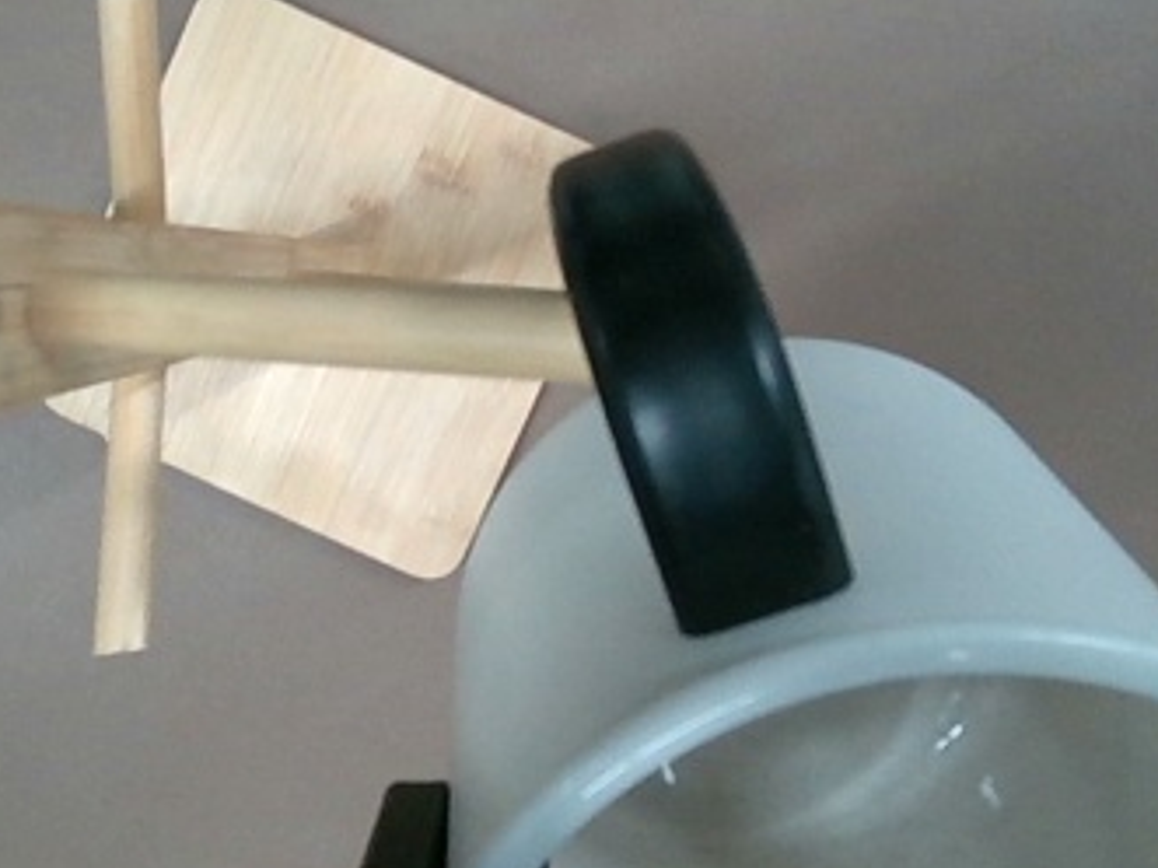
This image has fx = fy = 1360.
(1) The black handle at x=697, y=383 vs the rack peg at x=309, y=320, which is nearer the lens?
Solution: the black handle
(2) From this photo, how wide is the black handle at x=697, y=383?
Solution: 16 millimetres
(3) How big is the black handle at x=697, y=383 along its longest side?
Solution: 45 millimetres
